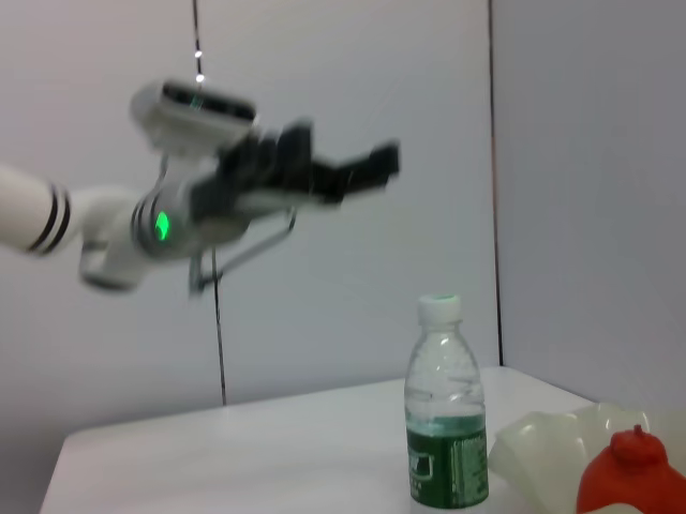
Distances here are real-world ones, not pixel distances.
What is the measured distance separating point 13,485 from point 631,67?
860 mm

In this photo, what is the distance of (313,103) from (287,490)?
50.3cm

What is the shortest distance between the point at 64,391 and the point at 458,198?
579 mm

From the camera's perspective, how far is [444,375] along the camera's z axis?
468mm

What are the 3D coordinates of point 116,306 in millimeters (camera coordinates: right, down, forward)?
(-296, 61, 828)

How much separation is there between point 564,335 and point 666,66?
1.107 ft

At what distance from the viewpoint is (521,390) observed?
2.724ft

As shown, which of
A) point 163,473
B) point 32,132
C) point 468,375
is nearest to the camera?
point 468,375

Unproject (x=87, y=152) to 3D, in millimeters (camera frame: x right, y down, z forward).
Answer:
(-323, -131, 805)

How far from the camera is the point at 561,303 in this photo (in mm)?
814

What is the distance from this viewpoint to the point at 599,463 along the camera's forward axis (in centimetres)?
47.8

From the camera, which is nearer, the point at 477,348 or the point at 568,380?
the point at 568,380

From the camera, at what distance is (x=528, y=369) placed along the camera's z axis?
89.7 centimetres

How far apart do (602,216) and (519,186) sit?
0.165 m

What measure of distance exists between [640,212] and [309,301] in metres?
0.429

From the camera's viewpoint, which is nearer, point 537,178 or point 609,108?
point 609,108

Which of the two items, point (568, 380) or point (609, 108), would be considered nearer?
point (609, 108)

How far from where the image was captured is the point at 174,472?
637 millimetres

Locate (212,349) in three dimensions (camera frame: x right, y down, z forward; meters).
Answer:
(-0.183, 0.121, 0.864)

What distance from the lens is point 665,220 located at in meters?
0.645

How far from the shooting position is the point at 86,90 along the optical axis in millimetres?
798

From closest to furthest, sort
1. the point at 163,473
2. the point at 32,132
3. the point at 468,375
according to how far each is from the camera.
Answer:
the point at 468,375 → the point at 163,473 → the point at 32,132

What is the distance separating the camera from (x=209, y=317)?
0.860m
